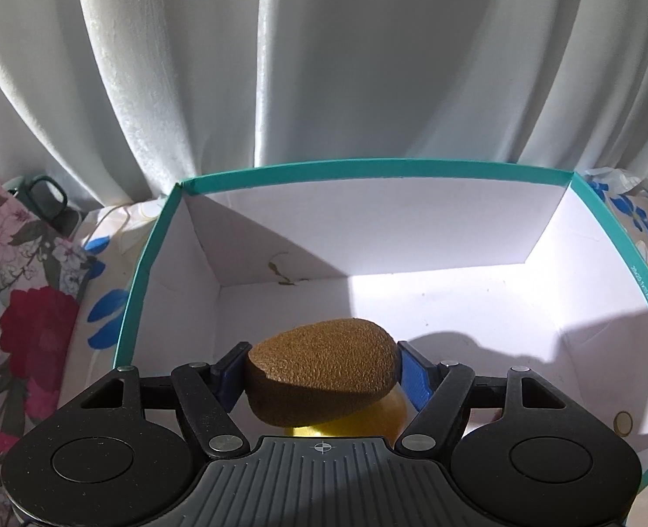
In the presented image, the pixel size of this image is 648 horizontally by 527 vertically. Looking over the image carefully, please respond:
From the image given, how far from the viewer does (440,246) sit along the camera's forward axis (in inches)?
9.56

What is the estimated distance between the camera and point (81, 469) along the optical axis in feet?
0.138

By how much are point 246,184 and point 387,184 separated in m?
0.086

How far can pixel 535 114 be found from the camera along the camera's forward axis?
316 millimetres

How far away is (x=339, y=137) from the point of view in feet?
1.040

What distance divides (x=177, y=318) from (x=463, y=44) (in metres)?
0.344

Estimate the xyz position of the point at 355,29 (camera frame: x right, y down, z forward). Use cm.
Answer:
(2.7, -19.8, 22.4)

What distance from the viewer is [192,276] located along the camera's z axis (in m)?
0.200

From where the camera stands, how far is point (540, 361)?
20.8cm

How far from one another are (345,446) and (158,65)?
0.286 meters

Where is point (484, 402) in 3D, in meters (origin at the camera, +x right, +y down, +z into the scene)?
(0.048, 0.041, 0.082)

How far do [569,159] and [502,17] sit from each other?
0.797 feet

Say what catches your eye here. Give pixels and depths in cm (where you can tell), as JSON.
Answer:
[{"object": "smooth yellow fruit", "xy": [351, 422]}, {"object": "brown kiwi", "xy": [320, 369], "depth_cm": 11.3}]

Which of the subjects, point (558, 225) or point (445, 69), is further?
point (445, 69)

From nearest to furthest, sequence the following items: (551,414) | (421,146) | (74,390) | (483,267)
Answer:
(551,414) → (74,390) → (483,267) → (421,146)

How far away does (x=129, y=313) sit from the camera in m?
0.122

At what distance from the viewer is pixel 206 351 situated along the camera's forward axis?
21.1 cm
